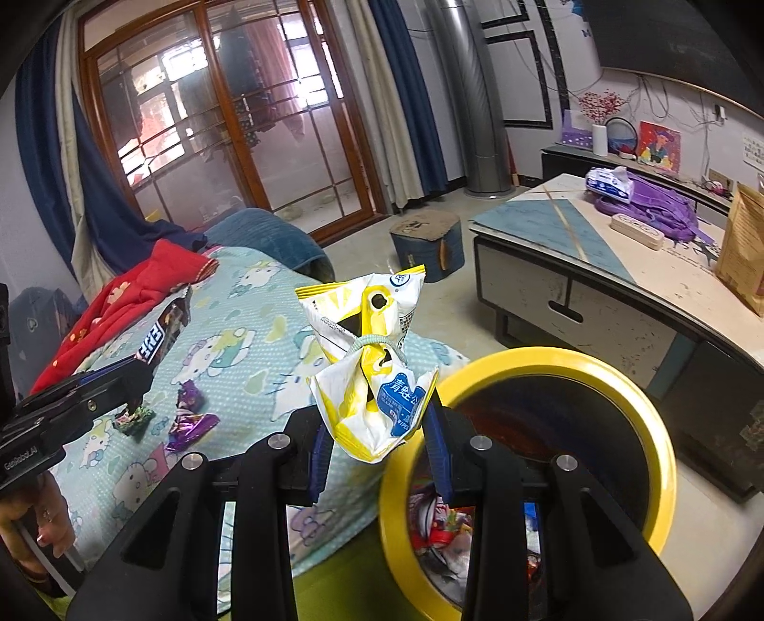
> Suppose the picture is shown in a mirror. Does the red garment at (171, 266) then appear on the right?
yes
> Should someone behind the camera, looking the same way, grab the power strip with their left or right hand to avoid reaching across their body?
right
> If you counted objects on each side of the photo's vertical midline, which side's count, right or left, would leave out the power strip?
left
